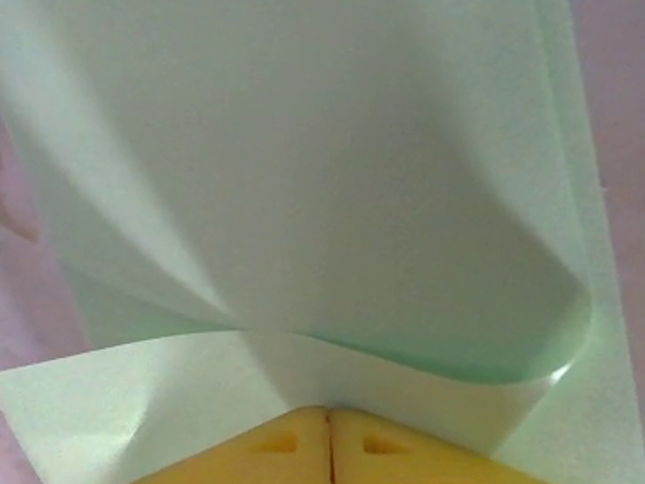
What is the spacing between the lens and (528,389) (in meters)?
0.072

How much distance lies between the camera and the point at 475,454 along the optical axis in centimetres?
7.8

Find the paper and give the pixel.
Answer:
[256, 68]

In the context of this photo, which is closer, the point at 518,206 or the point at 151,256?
the point at 518,206

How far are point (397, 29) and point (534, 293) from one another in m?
0.028

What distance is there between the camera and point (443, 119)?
0.215ft

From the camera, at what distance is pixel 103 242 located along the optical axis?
0.381ft

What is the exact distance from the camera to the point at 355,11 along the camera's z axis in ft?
0.220

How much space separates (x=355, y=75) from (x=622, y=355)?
0.121 feet

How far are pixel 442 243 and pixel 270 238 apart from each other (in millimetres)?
25

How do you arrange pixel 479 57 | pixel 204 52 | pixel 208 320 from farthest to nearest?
pixel 208 320
pixel 204 52
pixel 479 57

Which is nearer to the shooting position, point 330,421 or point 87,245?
point 330,421

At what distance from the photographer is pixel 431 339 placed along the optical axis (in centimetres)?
7.8

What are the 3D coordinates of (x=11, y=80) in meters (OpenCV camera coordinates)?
(-0.053, -0.027, 0.116)

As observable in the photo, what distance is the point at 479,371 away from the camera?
0.246 ft

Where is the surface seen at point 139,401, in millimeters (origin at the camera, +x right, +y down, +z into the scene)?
(-30, 26, 119)

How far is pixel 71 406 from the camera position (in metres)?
0.125
